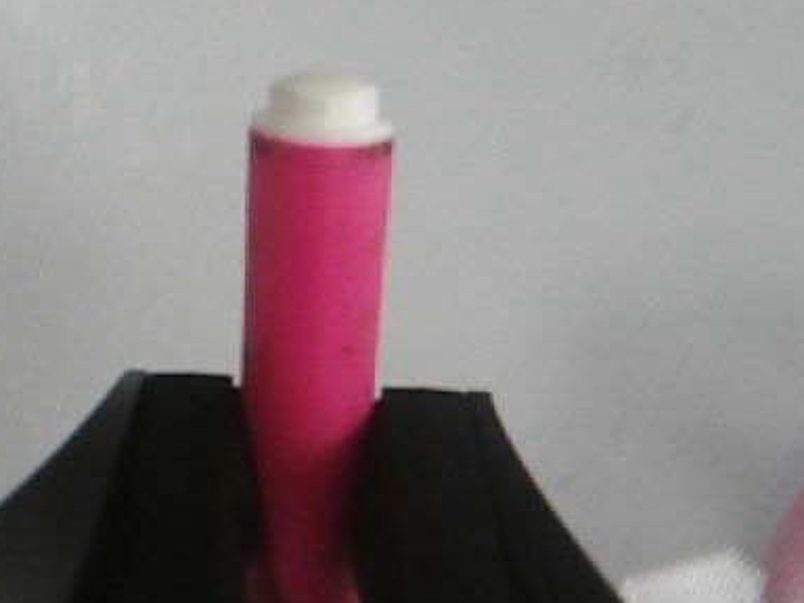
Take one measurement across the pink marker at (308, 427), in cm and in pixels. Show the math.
Physical size ≈ 1.2 cm
Edges: (250, 425), (363, 430)
Size in the image = √((363 − 250)² + (430 − 425)²) = 113 px
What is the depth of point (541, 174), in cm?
23.8
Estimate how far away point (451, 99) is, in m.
0.24
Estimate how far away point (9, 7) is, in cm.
23.0
